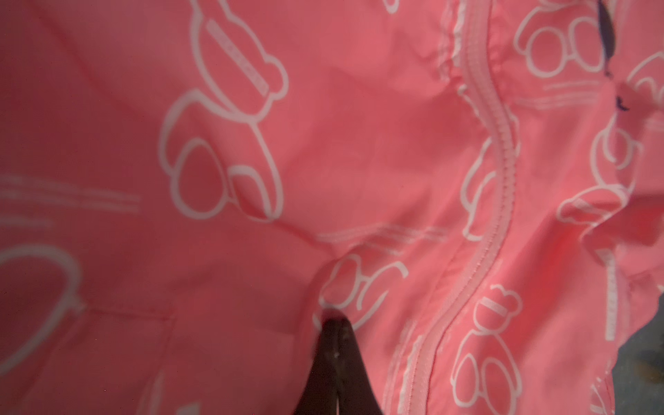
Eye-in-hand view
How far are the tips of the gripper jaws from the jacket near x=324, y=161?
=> The gap is 6.5 cm.
